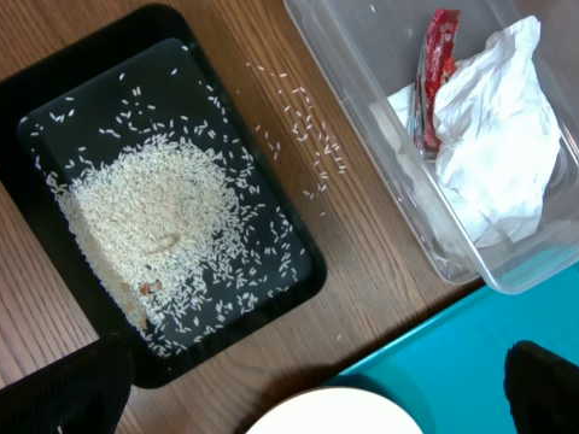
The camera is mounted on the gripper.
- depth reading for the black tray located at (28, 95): 33 centimetres
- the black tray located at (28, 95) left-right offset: Left by 25 centimetres
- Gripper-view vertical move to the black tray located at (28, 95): Up
